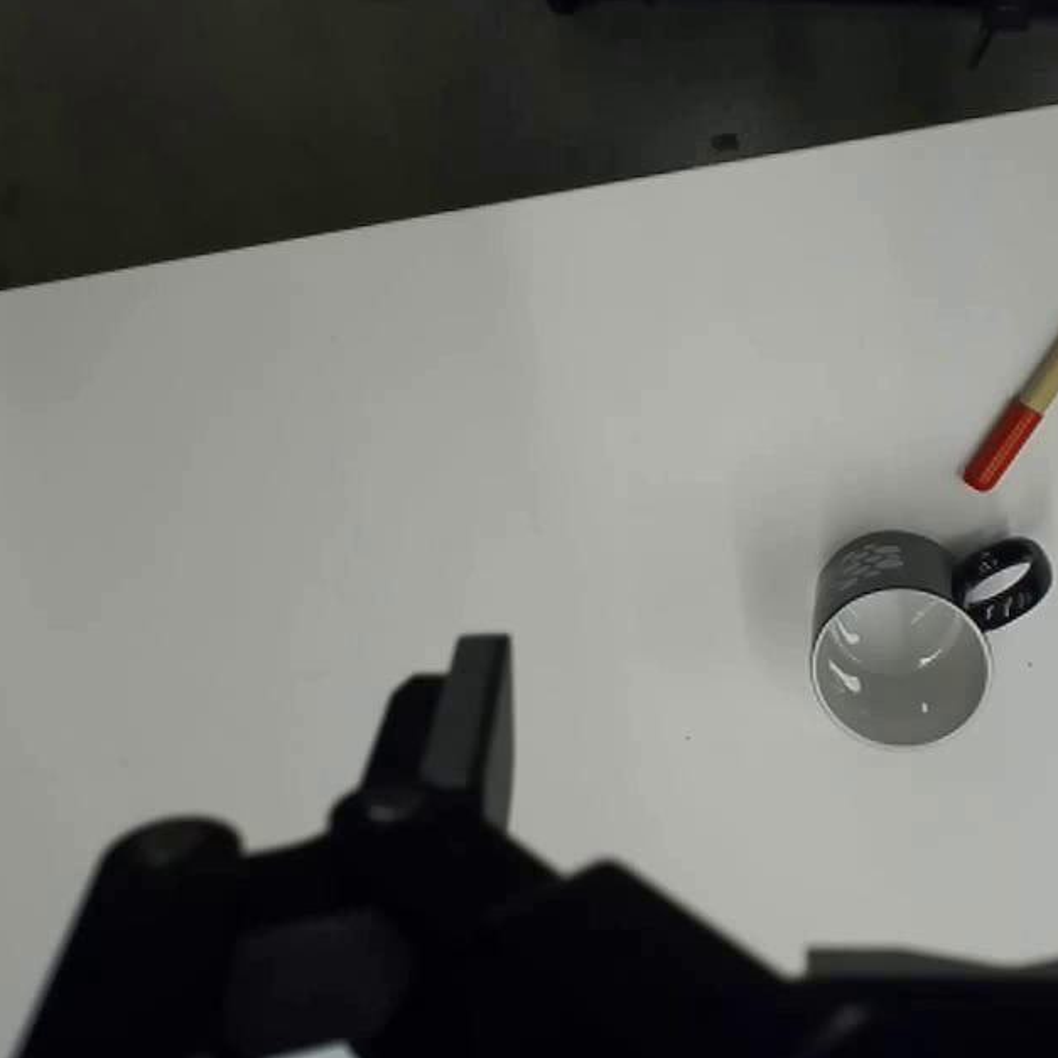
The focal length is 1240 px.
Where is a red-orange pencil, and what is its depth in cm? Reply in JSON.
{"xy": [1023, 414], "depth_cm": 64.3}
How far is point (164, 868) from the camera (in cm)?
10.4
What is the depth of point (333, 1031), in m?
0.115
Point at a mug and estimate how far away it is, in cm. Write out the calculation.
Pixel: (903, 670)
Endpoints: (924, 743), (934, 542)
Size in the image = √((934 - 924)² + (743 - 542)²) = 201 px
Real size ≈ 10.8 cm
Distance = focal length · real size / size in the image = 1240 · 10.8 / 201 = 66.6 cm
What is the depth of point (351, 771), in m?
0.794
